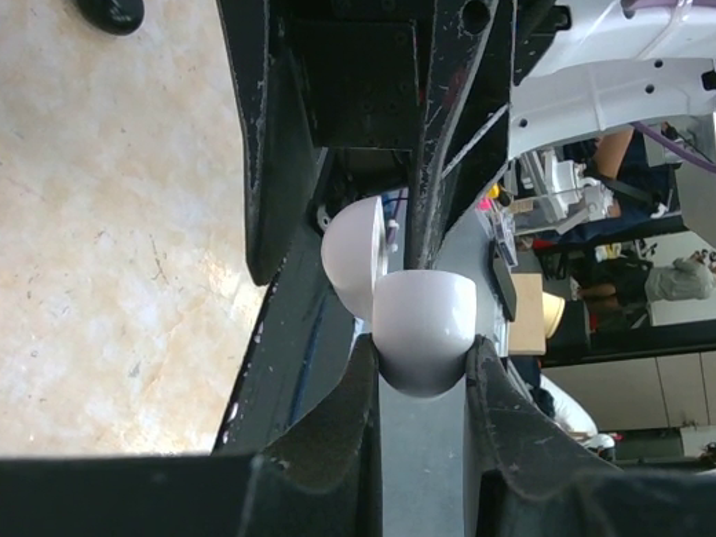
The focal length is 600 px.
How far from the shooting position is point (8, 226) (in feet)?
1.005

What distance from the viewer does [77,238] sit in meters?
0.338

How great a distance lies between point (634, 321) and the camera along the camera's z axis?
13.518 feet

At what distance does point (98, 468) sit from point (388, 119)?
198mm

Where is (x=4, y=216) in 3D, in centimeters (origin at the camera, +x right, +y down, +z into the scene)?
(-16.7, -2.5, 30.5)

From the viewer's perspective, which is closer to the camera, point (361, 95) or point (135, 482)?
point (135, 482)

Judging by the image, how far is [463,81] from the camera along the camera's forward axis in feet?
0.547

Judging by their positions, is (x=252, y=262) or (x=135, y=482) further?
(x=252, y=262)

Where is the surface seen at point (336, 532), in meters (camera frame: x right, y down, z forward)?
(-0.002, 0.029, 0.067)

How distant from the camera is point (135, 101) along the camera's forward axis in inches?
15.29

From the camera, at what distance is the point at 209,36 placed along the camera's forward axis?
1.514ft

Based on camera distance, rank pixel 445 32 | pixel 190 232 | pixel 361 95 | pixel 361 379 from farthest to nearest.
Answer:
pixel 190 232 → pixel 361 95 → pixel 445 32 → pixel 361 379

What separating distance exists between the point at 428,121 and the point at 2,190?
0.235 meters

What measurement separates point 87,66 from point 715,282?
14.754ft

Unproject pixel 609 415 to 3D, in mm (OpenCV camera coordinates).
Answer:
(1901, 1111, 4290)

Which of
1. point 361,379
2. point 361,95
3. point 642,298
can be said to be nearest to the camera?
point 361,379

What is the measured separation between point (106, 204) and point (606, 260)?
173.85 inches

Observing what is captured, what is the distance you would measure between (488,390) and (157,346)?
0.305m

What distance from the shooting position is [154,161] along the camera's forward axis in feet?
1.298

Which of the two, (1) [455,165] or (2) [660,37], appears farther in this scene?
(2) [660,37]

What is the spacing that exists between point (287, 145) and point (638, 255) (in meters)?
4.538

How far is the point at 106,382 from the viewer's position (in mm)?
339

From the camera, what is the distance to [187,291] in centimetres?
40.2
